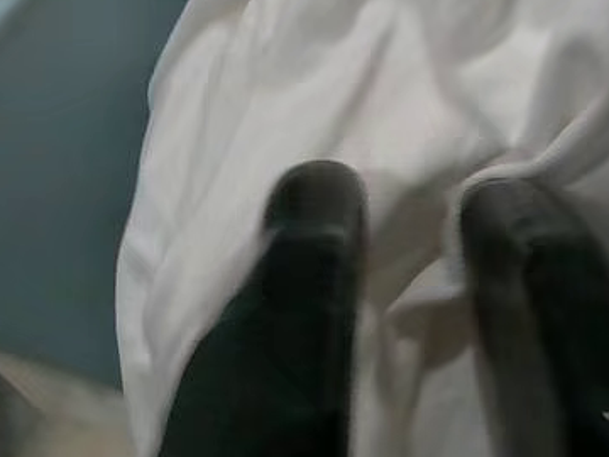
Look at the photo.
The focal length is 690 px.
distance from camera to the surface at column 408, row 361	117 millimeters
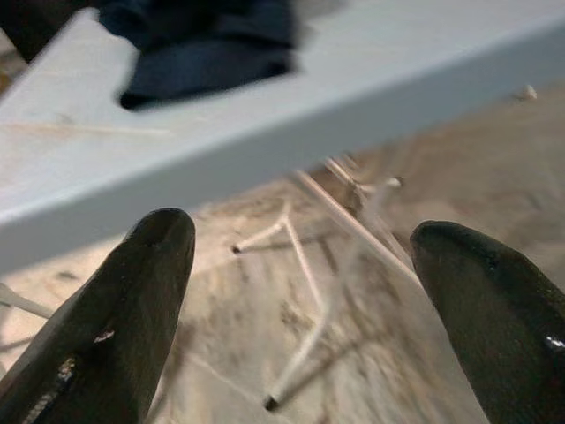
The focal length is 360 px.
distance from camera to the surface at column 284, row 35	252 millimeters
